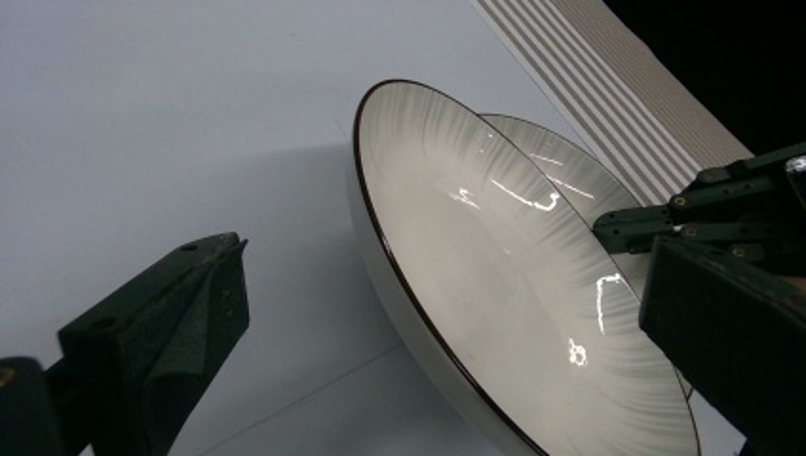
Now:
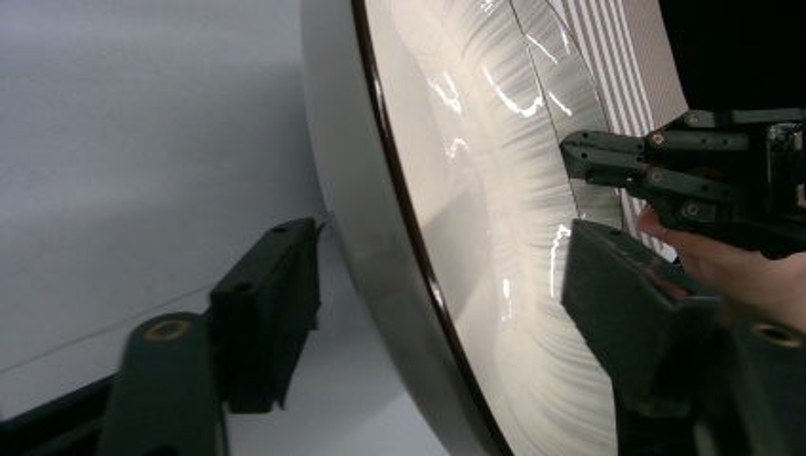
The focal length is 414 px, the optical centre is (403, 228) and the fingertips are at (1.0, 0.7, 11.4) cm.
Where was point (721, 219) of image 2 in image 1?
[771, 254]
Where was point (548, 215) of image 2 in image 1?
[596, 289]
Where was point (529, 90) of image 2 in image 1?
[550, 192]
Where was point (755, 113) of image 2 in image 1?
[766, 155]
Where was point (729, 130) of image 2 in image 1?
[746, 176]
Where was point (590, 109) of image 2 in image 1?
[615, 193]
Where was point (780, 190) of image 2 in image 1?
out of view
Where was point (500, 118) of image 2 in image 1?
[531, 221]
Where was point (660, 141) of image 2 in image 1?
[683, 202]
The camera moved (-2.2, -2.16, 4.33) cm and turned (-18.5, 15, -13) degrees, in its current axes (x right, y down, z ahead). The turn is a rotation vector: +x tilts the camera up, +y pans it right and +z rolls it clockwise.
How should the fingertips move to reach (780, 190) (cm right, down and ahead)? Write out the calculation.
Same point in image 1: out of view, so can't triangulate
Depth ≈ 18.5 cm
Right of the camera ≈ 17.0 cm
Down from the camera ≈ -1.7 cm
Offset = (right, down, depth) - fingertips = (17.0, -1.7, 18.5) - (1.0, 0.7, 11.4) = (16.0, -2.4, 7.1) cm
Between the fingers? no
